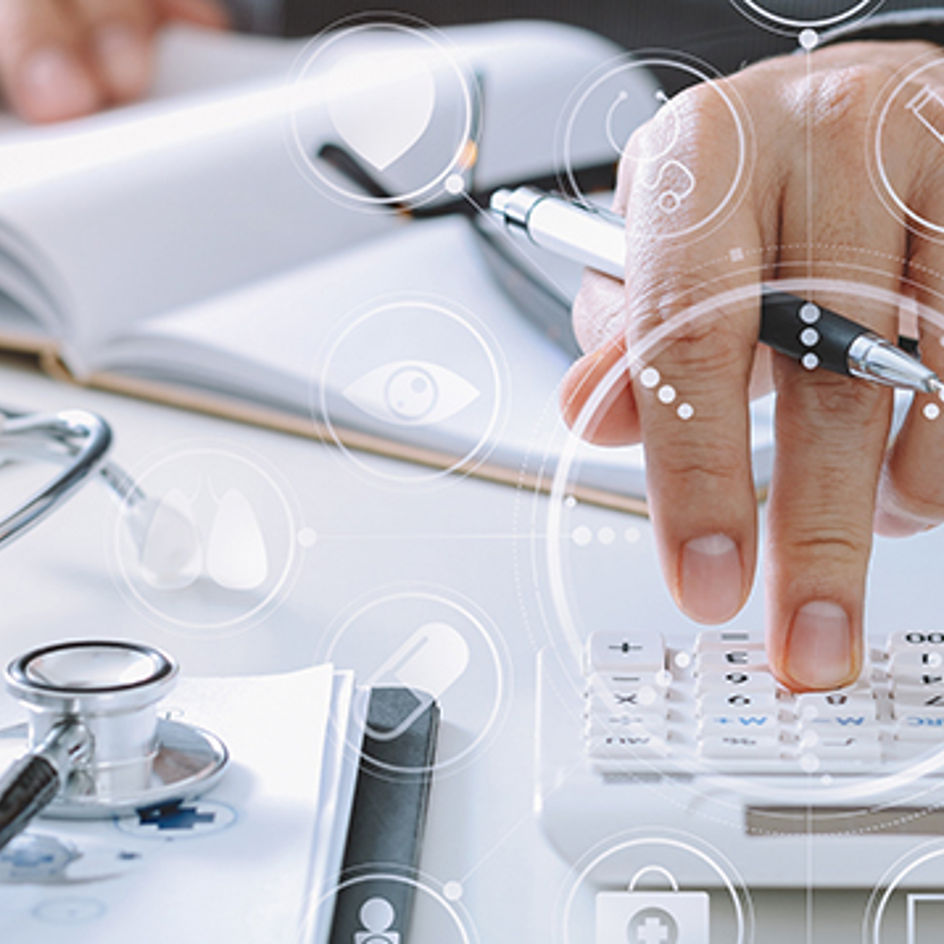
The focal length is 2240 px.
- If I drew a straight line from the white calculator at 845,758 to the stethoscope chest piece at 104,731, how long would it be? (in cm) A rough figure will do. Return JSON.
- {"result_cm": 16}
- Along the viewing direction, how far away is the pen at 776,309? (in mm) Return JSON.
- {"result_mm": 513}
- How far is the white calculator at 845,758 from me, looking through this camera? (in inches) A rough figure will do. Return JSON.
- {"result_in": 19}
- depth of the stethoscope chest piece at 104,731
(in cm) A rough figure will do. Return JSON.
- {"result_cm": 47}
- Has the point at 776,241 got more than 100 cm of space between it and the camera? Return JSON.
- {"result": false}
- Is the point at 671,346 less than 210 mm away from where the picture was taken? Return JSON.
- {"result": false}
